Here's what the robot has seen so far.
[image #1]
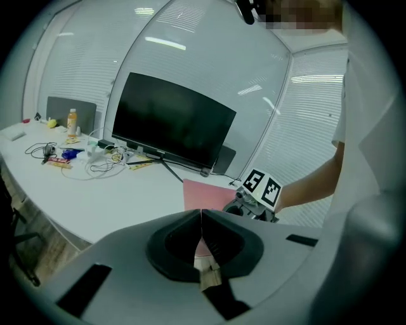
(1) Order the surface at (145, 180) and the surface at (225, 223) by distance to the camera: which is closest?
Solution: the surface at (225, 223)
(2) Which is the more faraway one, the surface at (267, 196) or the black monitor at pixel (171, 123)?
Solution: the black monitor at pixel (171, 123)
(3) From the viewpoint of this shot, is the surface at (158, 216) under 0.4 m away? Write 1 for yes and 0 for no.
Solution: 1
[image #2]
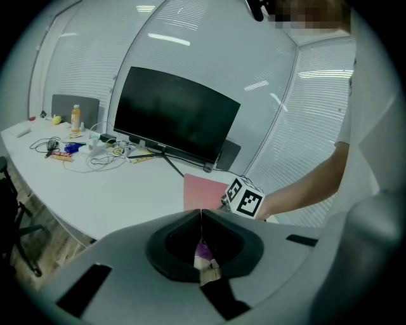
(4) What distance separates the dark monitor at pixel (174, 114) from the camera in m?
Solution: 0.425 m
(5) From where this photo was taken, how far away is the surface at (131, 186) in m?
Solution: 0.303 m
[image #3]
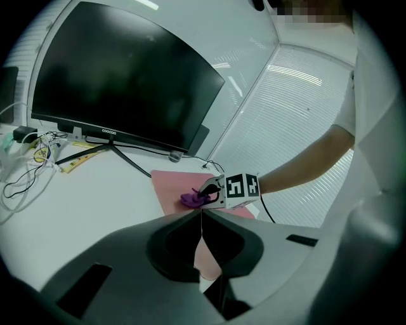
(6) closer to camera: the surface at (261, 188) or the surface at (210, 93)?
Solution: the surface at (261, 188)
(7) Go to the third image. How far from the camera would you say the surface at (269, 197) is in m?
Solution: 0.568 m
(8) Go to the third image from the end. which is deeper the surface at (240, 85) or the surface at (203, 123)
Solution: the surface at (240, 85)
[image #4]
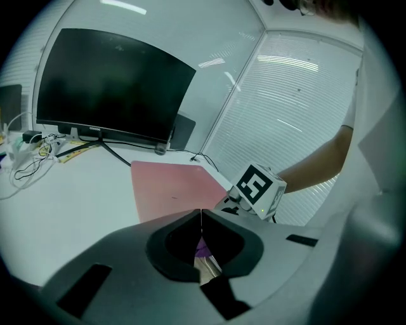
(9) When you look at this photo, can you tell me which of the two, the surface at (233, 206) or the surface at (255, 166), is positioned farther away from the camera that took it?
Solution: the surface at (233, 206)
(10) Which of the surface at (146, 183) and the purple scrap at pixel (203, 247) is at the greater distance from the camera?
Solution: the surface at (146, 183)
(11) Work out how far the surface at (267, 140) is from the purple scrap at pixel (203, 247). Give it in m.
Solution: 0.661 m
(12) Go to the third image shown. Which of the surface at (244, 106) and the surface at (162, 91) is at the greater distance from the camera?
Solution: the surface at (244, 106)
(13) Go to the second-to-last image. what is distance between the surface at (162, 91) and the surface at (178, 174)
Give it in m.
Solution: 0.344 m
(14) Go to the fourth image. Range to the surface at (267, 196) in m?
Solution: 0.123 m
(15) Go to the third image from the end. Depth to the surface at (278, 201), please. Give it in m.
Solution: 0.188 m
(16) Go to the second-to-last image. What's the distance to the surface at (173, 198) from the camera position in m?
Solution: 0.304 m
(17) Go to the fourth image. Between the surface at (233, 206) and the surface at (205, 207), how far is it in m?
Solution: 0.177 m
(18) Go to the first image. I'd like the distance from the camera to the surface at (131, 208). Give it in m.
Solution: 0.255 m
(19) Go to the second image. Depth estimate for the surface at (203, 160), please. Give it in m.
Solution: 0.538 m
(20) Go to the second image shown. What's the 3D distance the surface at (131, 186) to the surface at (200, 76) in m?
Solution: 0.713 m
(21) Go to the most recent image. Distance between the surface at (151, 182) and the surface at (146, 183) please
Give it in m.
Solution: 0.021 m
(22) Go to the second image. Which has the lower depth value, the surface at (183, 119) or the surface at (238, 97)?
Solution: the surface at (183, 119)
